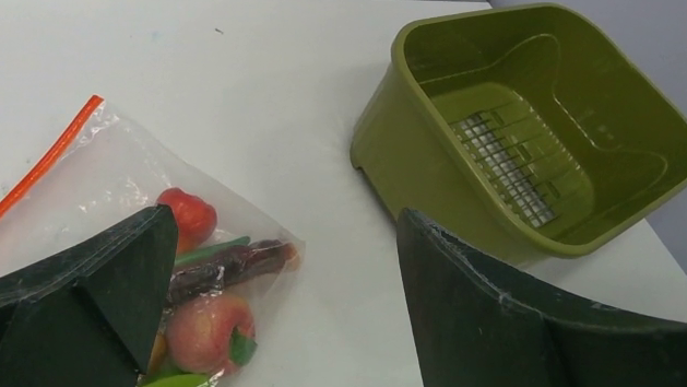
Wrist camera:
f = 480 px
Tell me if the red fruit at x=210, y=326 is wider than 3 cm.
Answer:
Yes
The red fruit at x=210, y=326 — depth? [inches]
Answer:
14.3 in
